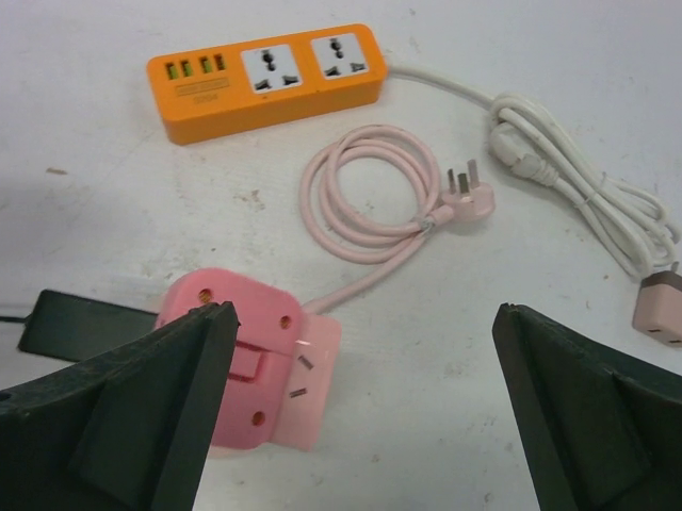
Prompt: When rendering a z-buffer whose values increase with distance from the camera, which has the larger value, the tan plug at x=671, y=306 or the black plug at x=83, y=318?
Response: the tan plug

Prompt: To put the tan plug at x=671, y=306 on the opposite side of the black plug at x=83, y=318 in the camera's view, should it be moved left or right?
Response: left

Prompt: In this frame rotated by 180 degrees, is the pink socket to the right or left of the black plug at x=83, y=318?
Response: left

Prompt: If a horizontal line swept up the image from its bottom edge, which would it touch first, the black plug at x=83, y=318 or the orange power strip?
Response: the black plug

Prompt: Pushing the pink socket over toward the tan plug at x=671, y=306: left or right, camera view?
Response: right

